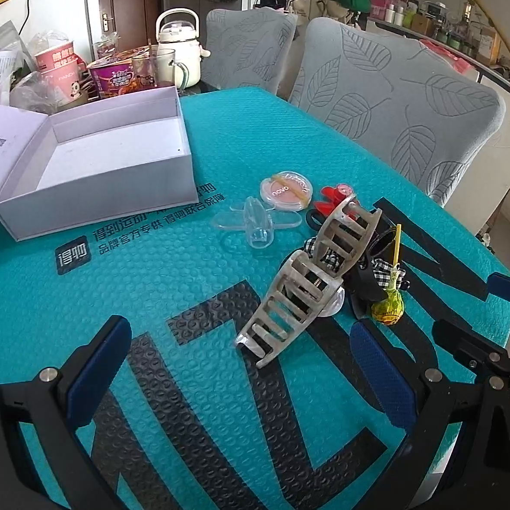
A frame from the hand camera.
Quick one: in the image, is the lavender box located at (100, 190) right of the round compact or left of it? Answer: left
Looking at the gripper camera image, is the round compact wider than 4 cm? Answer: Yep.
